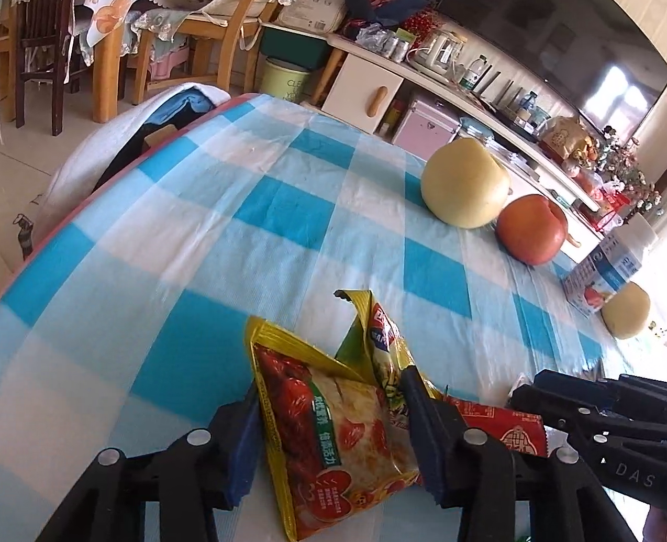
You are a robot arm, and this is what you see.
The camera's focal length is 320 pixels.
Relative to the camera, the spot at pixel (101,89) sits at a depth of 80.7 cm.
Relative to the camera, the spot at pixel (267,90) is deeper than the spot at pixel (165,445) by 117.3 cm.
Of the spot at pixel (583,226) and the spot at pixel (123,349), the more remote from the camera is the spot at pixel (583,226).
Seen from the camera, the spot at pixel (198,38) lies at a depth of 124.9 cm.
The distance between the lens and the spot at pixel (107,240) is 13.3 cm.
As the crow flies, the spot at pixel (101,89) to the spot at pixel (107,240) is 119.9 cm.
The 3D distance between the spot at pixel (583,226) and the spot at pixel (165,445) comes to 176.6 cm.
